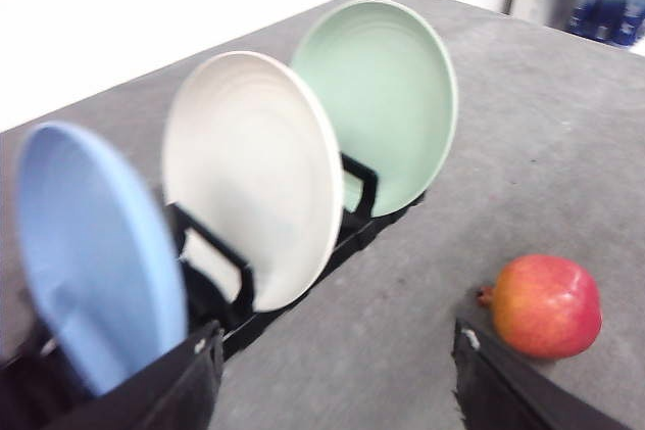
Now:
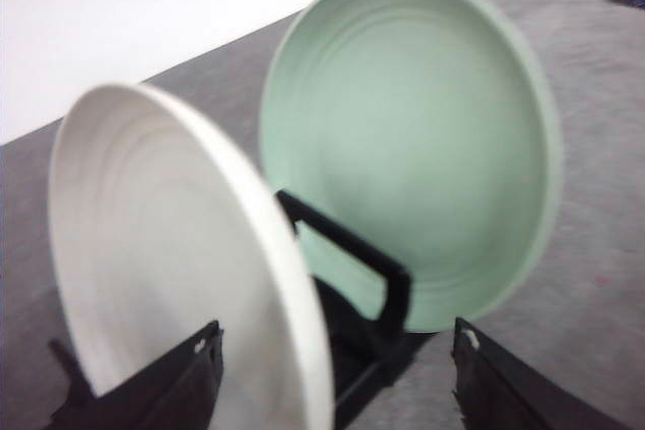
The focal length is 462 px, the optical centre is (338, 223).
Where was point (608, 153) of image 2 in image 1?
[511, 126]
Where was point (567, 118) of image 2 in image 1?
[488, 103]
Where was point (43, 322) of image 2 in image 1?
hidden
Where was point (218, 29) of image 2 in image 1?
[235, 26]
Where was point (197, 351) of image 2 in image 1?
on the gripper
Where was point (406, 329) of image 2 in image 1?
[372, 215]
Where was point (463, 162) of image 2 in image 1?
[407, 114]
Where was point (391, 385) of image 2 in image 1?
[362, 249]
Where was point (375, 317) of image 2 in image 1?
[353, 208]
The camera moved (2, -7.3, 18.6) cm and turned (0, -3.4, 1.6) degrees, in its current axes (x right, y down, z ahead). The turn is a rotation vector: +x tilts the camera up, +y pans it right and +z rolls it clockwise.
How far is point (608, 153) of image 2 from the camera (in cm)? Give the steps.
Match in image 1: (511, 126)
Lens distortion: small
With the camera's turn undone = (511, 126) rotated by (0, 3.4, -1.6) degrees = (540, 118)
Shift in x = 540 - 608 = -68 px
Pixels from centre = 540 - 338 = 202 px
Depth = (focal length · move right - pixels from centre · move ahead) / shift = (462 · 2 - 202 · 18.6) / (-68) = (924 - 3757.2) / (-68) = -2833.2 / (-68) = 41.7 cm
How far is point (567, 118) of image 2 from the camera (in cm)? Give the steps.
Match in image 1: (488, 103)
Lens distortion: small
With the camera's turn undone = (488, 103) rotated by (0, 3.4, -1.6) degrees = (515, 96)
Shift in x = 515 - 567 = -52 px
Pixels from centre = 515 - 338 = 177 px
Depth = (focal length · move right - pixels from centre · move ahead) / shift = (462 · 2 - 177 · 18.6) / (-52) = (924 - 3292.2) / (-52) = -2368.2 / (-52) = 45.5 cm
